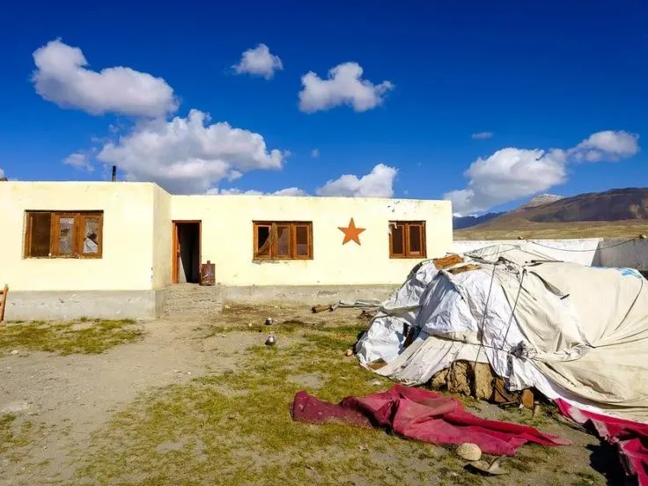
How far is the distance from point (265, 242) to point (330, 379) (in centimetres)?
766

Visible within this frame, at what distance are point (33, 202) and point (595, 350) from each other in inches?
496

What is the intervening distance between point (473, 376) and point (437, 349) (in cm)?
66

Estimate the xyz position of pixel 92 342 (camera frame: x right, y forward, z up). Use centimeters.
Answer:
(-489, 874, -209)

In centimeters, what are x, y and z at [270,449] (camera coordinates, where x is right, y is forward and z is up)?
(-54, 429, -207)

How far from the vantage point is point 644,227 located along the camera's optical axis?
5580 cm

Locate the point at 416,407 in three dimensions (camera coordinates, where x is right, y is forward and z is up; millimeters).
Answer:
(1037, 4962, -1864)

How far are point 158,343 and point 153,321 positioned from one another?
2214mm

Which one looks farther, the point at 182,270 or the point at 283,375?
the point at 182,270

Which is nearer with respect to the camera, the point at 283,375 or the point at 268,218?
the point at 283,375

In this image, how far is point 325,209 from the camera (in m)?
14.1

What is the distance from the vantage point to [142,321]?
10.7 m

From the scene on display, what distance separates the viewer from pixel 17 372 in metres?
6.60

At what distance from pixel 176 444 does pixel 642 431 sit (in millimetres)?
4721

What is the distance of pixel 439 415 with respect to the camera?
4920mm

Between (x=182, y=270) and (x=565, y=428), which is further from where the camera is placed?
(x=182, y=270)

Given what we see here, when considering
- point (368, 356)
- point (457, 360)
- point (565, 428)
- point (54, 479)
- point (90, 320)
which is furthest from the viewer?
point (90, 320)

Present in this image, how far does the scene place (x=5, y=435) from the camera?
14.4 ft

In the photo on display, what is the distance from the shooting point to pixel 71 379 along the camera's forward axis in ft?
20.8

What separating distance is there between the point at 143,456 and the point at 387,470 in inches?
90.5

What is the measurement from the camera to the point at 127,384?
620cm

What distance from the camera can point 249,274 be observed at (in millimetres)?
13445

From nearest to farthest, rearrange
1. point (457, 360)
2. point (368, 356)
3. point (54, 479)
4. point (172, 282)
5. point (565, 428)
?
1. point (54, 479)
2. point (565, 428)
3. point (457, 360)
4. point (368, 356)
5. point (172, 282)
